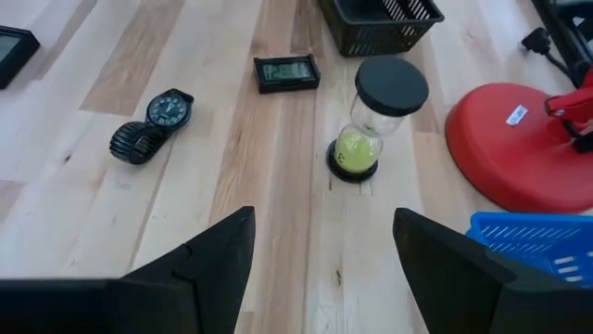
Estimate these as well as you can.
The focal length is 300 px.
which object is farther from the fingertips, the blue tray at pixel (547, 240) or the black basket at pixel (377, 27)? just the name please.
Answer: the black basket
Hey, quick one: is the small black digital clock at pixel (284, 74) or the black wristwatch farther from the gripper's fingertips?
Answer: the small black digital clock
